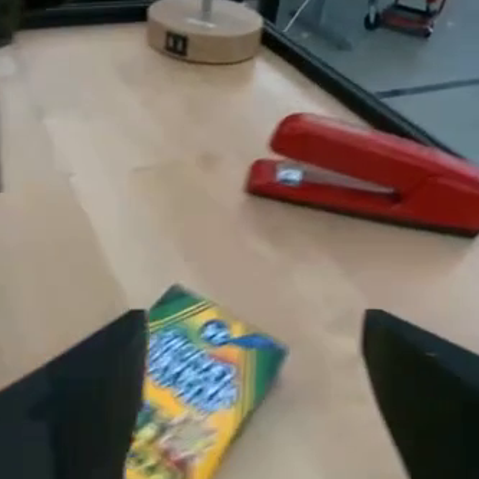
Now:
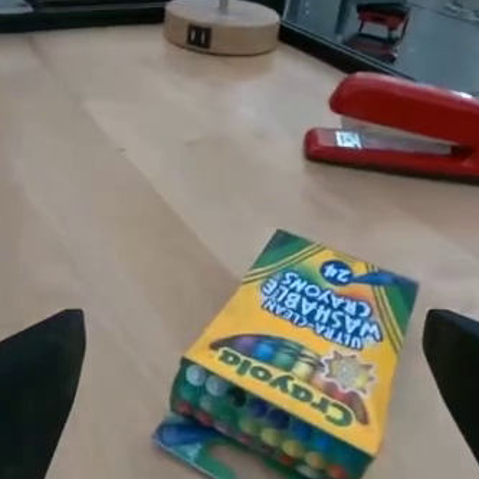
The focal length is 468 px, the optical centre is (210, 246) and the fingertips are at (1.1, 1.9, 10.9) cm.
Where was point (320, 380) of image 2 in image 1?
[162, 443]
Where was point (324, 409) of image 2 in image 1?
[150, 475]
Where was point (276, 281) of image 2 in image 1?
[156, 338]
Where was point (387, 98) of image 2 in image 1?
[322, 142]
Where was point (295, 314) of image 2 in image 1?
[162, 374]
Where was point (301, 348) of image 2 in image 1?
[155, 410]
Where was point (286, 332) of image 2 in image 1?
[148, 393]
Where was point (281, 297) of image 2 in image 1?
[155, 355]
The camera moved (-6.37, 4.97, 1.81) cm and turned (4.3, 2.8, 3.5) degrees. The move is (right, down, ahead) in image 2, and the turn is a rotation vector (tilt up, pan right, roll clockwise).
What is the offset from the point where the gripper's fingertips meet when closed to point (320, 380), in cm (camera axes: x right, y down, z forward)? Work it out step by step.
In image 1: (162, 443)
Lens distortion: small
With the camera's turn undone = (162, 443) rotated by (-4.3, -2.8, -3.5) degrees = (150, 490)
Parallax in x = 150 - 320 = -170 px
Pixels from centre = 150 - 210 = -60 px
Depth = (focal length · move right - pixels from centre · move ahead) / parallax = (468 · (-6.37) - (-60) · 1.81) / (-170) = (-2981.16 - (-108.6)) / (-170) = -2872.56 / (-170) = 16.9 cm
Right of the camera = (x - centre x) · depth / focal length = (320 - 210) · 16.9 / 468 = 4.0 cm
Down from the camera = (y - centre y) · depth / focal length = (380 - 246) · 16.9 / 468 = 4.8 cm
From the fingertips = (right, down, depth) - fingertips = (4.0, 4.8, 16.9) - (1.1, 1.9, 10.9) = (2.9, 2.9, 6.0) cm
Between the fingers? no
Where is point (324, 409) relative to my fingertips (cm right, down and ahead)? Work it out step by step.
In image 1: (150, 475)
Lens distortion: small
With the camera's turn undone = (150, 475) rotated by (-4.3, -2.8, -3.5) degrees = (140, 526)
Parallax in x = 140 - 324 = -184 px
Pixels from centre = 140 - 210 = -70 px
Depth = (focal length · move right - pixels from centre · move ahead) / parallax = (468 · (-6.37) - (-70) · 1.81) / (-184) = (-2981.16 - (-126.7)) / (-184) = -2854.46 / (-184) = 15.5 cm
Right of the camera = (x - centre x) · depth / focal length = (324 - 210) · 15.5 / 468 = 3.8 cm
Down from the camera = (y - centre y) · depth / focal length = (409 - 246) · 15.5 / 468 = 5.4 cm
From the fingertips = (right, down, depth) - fingertips = (3.8, 5.4, 15.5) - (1.1, 1.9, 10.9) = (2.7, 3.5, 4.6) cm
Between the fingers? no
